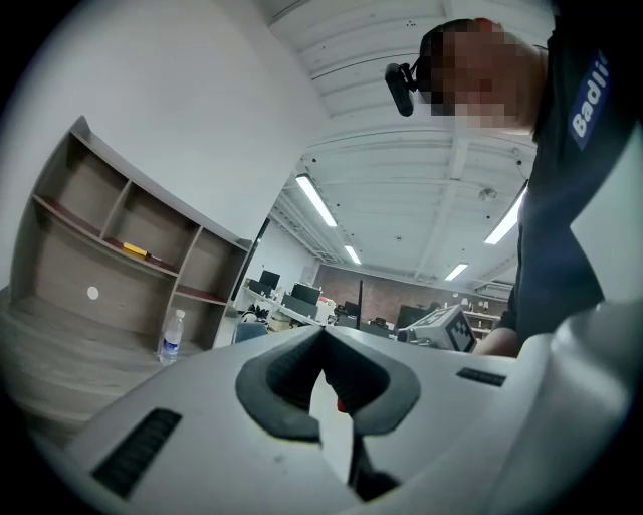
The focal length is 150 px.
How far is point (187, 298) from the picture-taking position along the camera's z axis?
0.56m

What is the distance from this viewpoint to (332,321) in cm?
255.1

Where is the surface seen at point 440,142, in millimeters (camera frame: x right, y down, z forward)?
(1251, -1191, 1127)

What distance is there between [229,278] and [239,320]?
10.215 ft

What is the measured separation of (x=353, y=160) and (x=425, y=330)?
7.089ft

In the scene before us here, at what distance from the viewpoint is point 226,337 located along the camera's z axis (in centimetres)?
214.4

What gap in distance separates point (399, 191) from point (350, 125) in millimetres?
1182

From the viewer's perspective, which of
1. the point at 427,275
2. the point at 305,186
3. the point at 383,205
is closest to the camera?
the point at 305,186

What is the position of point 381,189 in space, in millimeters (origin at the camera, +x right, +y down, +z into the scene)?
(912, -1007, 2125)

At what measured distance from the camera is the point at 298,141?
1003mm

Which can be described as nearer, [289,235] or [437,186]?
[437,186]

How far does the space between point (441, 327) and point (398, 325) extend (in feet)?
15.79

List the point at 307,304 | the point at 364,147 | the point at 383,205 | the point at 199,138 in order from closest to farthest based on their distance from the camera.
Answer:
the point at 199,138 → the point at 364,147 → the point at 383,205 → the point at 307,304

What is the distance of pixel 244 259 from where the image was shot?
682 mm

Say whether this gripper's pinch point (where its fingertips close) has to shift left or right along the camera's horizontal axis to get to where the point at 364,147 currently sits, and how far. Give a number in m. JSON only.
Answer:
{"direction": "right", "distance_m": 0.509}

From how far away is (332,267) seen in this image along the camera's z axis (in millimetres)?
5145

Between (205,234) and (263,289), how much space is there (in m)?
2.99

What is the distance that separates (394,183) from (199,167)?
221.3cm

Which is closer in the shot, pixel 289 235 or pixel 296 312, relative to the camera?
pixel 296 312

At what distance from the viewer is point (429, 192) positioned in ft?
5.93

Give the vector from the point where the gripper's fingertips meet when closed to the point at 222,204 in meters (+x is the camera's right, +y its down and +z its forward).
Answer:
(-0.489, -0.301, 0.534)

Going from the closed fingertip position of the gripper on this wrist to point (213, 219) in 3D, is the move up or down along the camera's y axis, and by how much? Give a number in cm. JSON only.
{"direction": "up", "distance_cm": 22.2}

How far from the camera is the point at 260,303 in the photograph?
3.87m

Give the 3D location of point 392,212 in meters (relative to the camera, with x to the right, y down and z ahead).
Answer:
(1.263, -0.764, 2.512)

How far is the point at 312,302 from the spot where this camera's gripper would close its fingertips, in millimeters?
2814

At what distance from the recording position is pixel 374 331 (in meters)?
2.08

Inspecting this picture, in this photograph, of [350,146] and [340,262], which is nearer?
[350,146]
